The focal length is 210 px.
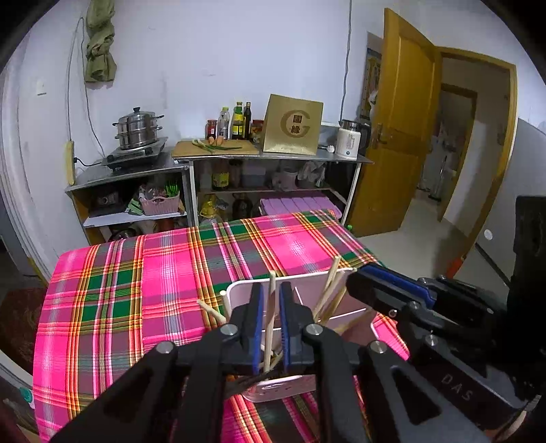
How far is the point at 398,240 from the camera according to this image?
178.5 cm

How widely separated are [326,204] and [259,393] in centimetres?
142.1

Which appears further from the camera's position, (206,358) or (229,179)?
(229,179)

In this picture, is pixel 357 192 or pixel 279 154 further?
pixel 357 192

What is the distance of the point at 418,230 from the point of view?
200.2 cm

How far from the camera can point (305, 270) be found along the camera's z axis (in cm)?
41.4

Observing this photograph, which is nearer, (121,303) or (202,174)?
(121,303)

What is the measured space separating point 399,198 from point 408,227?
58.7 cm

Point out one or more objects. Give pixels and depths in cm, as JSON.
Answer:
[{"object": "pink plastic holder", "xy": [307, 290], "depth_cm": 22.4}]

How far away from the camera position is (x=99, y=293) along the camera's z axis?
0.965ft

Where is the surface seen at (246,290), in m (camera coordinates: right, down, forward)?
(-0.023, 0.056, 0.204)

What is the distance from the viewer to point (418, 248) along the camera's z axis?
1.71 meters

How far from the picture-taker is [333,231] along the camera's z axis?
20.93 inches

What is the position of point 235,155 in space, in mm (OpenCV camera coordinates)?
(-166, -376, 947)

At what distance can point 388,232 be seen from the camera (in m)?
1.88

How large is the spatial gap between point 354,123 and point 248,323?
1282 millimetres

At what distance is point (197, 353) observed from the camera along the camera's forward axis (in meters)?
0.06

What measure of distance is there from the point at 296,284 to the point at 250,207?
1373 mm
